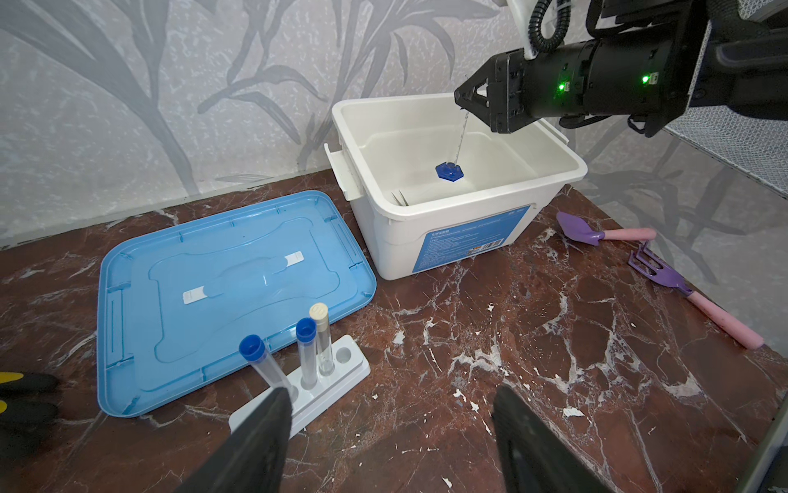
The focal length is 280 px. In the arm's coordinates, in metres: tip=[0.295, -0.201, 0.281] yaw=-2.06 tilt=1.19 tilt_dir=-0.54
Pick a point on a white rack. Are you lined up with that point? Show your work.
White rack: at (336, 375)
Where the gripper would land if lowered straight down: (360, 472)
Offset right in the picture ≈ -0.033 m
Offset up in the picture ≈ 0.077 m
Picture right, in the arm's axes = (cos(yaw), sin(yaw)) = (cos(-2.06), sin(-2.06)) = (-0.470, -0.883)
Picture up, in the arm's axes = (-sin(yaw), cos(yaw)) = (0.883, -0.470)
Move = offset right · picture right + offset up · picture up = -0.033 · (-0.470, -0.883) + 0.077 · (0.883, -0.470) = (0.084, -0.007) m
Goal = tip + move = (0.295, -0.201) + (0.084, -0.007) = (0.379, -0.208) m
Distance to move = √(0.084² + (-0.007)²) = 0.084 m
Lined up (within 0.02 m)? 0.084 ≥ 0.02, so no
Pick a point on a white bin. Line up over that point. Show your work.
White bin: at (468, 201)
Where the gripper would land if lowered straight down: (360, 472)
Offset right in the picture ≈ 0.104 m
Offset up in the picture ≈ 0.221 m
Picture right, in the arm's axes = (cos(yaw), sin(yaw)) = (cos(-2.06), sin(-2.06)) = (-0.470, -0.883)
Picture up, in the arm's axes = (-sin(yaw), cos(yaw)) = (0.883, -0.470)
Move = offset right · picture right + offset up · picture up = 0.104 · (-0.470, -0.883) + 0.221 · (0.883, -0.470) = (0.146, -0.196) m
Goal = tip + move = (0.295, -0.201) + (0.146, -0.196) = (0.441, -0.397) m
Distance to move = √(0.146² + (-0.196)²) = 0.244 m
Lined up before the move (within 0.02 m)? 0.244 ≥ 0.02, so no
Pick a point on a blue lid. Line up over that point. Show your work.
Blue lid: at (214, 277)
Where the gripper would land if lowered straight down: (360, 472)
Offset right in the picture ≈ -0.228 m
Offset up in the picture ≈ 0.213 m
Picture right, in the arm's axes = (cos(yaw), sin(yaw)) = (cos(-2.06), sin(-2.06)) = (-0.470, -0.883)
Picture up, in the arm's axes = (-sin(yaw), cos(yaw)) = (0.883, -0.470)
Move = offset right · picture right + offset up · picture up = -0.228 · (-0.470, -0.883) + 0.213 · (0.883, -0.470) = (0.295, 0.101) m
Goal = tip + move = (0.295, -0.201) + (0.295, 0.101) = (0.590, -0.100) m
Distance to move = √(0.295² + 0.101²) = 0.312 m
Lined up before the move (within 0.02 m)? 0.312 ≥ 0.02, so no
